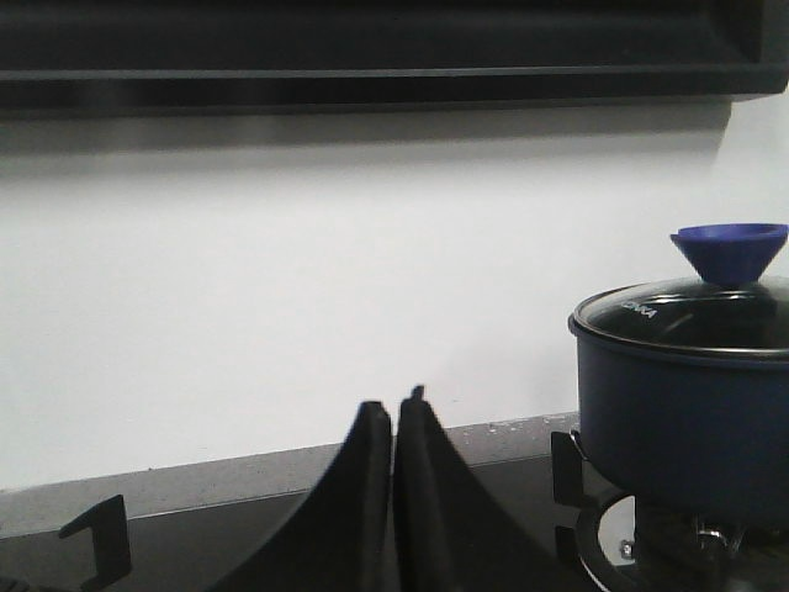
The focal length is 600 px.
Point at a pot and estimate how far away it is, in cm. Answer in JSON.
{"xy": [683, 358], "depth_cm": 28.4}
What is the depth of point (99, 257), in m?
0.522
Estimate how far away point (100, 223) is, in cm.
51.8
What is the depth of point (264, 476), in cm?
52.5
